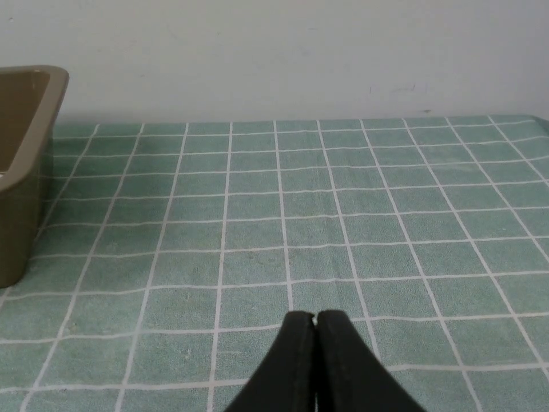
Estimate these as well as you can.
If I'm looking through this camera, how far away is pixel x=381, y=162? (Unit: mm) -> 493
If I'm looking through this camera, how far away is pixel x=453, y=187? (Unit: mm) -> 452
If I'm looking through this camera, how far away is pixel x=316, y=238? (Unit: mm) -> 401
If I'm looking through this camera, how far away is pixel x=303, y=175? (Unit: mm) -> 479
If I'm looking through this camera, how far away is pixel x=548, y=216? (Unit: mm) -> 411
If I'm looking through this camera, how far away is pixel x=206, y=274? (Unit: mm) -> 374
